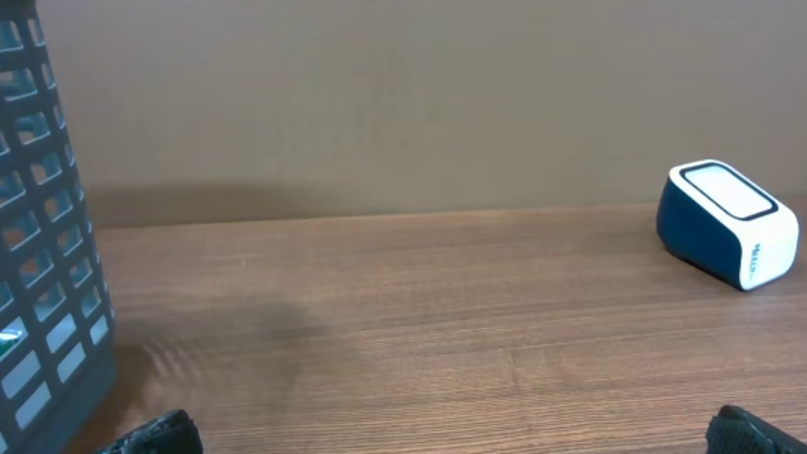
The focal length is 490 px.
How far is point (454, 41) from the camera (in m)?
0.55
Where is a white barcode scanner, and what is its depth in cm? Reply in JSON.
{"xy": [726, 224], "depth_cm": 45.0}
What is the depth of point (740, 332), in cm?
40.7
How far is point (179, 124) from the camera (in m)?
0.57
